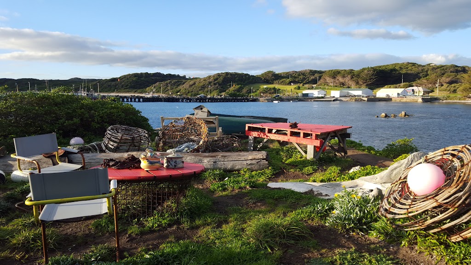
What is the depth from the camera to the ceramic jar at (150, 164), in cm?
477.3
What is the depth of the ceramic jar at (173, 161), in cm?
500.4
